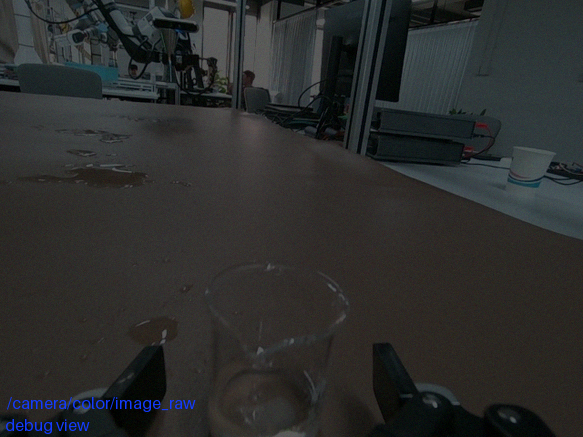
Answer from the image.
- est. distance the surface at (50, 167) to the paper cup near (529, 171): 0.782 m
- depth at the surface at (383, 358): 0.132 m
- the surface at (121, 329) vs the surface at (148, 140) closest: the surface at (121, 329)
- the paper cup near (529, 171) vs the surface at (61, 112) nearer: the paper cup near (529, 171)
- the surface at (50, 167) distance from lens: 0.451 m
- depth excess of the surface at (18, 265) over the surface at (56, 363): 0.072 m
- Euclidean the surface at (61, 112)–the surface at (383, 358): 1.139 m
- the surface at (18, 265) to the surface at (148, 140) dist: 0.530 m
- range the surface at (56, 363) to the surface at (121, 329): 0.032 m
